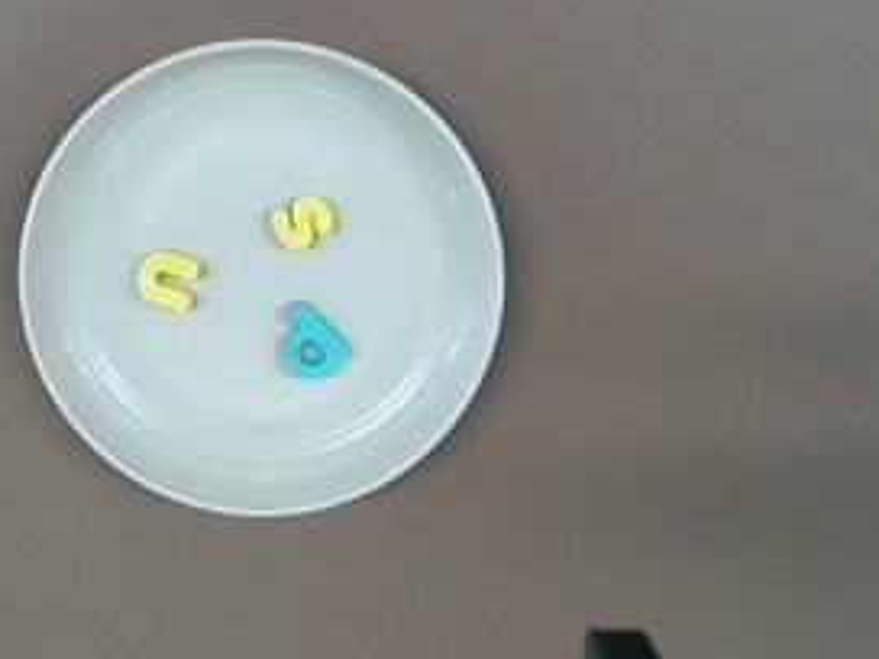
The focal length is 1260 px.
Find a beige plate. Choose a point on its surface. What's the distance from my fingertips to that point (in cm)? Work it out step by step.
Where the fingertips would meet: pixel (226, 657), depth ≈ 16.4 cm
Beige plate: pixel (124, 389), depth ≈ 53.5 cm
Forward = object depth - fingertip depth = 53.5 - 16.4 = 37.1 cm
Right of the fingertips ≈ -6.8 cm
Down from the fingertips ≈ 2.0 cm
Distance = √(forward² + right² + down²) = √(37.1² + (-6.8)² + 2.0²) = 37.8 cm
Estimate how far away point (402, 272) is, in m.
0.53
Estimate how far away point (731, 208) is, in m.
0.53
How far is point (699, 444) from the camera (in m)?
0.54
